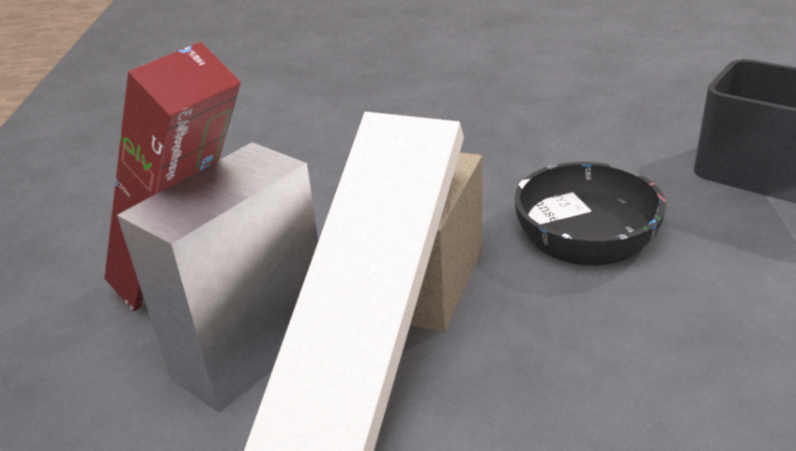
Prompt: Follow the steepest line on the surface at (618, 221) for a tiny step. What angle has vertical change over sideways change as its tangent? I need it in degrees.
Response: 0

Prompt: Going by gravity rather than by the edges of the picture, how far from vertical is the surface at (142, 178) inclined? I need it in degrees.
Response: 0

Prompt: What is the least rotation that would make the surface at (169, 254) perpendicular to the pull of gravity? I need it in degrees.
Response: 89

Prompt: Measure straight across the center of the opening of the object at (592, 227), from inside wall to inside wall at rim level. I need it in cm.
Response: 9.0

